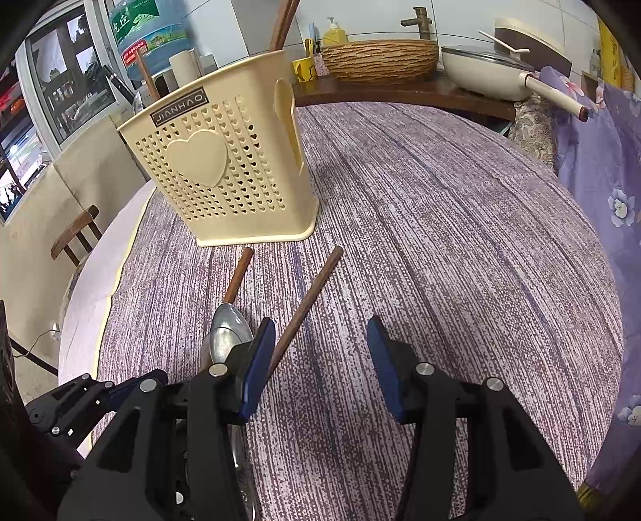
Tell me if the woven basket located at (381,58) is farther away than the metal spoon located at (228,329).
yes

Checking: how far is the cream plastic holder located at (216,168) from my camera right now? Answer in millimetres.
166 millimetres

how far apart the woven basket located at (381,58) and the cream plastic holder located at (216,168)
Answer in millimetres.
607 millimetres

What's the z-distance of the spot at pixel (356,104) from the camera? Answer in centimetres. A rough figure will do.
45 centimetres

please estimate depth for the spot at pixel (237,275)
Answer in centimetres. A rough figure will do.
20 centimetres

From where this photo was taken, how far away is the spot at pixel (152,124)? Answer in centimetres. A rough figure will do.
13 centimetres

